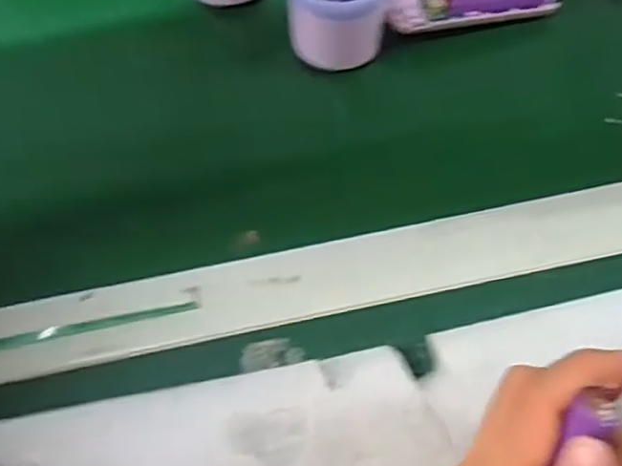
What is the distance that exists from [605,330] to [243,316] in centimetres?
18.8

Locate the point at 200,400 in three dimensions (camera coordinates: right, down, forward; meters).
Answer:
(-0.052, 0.080, 0.326)

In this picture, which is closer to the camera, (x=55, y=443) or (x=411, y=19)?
(x=55, y=443)

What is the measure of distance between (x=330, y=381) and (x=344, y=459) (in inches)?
1.45

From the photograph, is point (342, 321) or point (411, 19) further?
point (411, 19)

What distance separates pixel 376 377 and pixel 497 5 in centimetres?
24.4

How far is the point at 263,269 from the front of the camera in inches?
14.20

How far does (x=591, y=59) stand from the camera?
0.45 meters

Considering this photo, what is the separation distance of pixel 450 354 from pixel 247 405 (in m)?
0.10

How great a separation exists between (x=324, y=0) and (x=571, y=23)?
19.6 centimetres

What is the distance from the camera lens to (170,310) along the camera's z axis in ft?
1.20

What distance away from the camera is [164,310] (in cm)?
36.8

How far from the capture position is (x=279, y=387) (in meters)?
0.33

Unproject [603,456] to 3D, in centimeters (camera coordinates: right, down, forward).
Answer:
(9.4, 7.3, 20.2)

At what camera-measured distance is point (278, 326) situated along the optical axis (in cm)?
35.3

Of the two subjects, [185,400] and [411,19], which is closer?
[185,400]

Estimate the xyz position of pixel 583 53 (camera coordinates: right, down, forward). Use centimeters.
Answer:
(20.0, -13.2, 45.5)

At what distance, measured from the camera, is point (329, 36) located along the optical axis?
0.40 meters

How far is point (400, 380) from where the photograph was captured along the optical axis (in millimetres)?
316

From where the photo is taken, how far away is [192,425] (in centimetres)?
32.4

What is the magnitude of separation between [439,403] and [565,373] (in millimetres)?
93
